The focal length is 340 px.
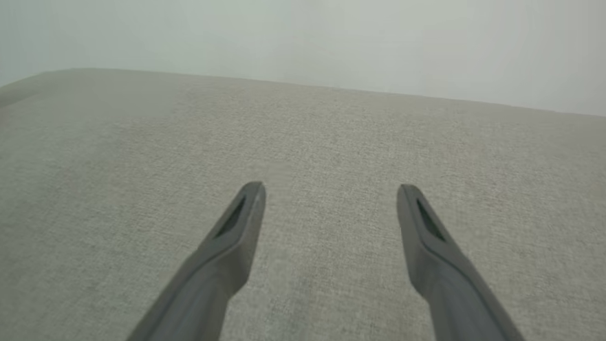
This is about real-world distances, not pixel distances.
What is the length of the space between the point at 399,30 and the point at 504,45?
166 mm

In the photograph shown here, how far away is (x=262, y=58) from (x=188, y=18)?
167mm

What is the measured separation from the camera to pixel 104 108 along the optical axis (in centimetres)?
37.1

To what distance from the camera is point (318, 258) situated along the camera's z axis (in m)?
0.192

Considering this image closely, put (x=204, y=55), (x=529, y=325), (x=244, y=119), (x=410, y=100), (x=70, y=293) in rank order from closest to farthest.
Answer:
(x=529, y=325), (x=70, y=293), (x=244, y=119), (x=410, y=100), (x=204, y=55)

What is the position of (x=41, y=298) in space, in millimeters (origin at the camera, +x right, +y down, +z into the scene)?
(-139, 68, 193)

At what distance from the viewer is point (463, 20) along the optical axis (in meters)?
0.491

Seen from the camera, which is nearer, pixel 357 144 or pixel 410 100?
pixel 357 144

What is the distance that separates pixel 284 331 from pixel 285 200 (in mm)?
85

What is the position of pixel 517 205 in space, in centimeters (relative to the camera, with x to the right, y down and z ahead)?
(14.2, 2.4, 21.5)

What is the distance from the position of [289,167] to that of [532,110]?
0.282 m

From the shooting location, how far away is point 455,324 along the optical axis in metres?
0.068

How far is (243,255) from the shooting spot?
0.277ft

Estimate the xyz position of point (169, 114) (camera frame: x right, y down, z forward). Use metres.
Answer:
(-0.132, -0.056, 0.345)

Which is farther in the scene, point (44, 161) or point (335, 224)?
point (44, 161)

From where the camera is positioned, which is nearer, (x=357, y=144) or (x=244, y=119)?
(x=357, y=144)

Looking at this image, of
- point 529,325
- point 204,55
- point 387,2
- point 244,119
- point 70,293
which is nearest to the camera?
point 529,325

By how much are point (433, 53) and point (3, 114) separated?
57.9cm

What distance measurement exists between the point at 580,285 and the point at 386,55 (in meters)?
0.473

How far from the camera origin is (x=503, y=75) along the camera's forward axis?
1.687ft

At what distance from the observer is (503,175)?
0.792ft

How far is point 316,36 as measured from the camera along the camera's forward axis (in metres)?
0.590

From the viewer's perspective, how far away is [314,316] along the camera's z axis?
0.168m
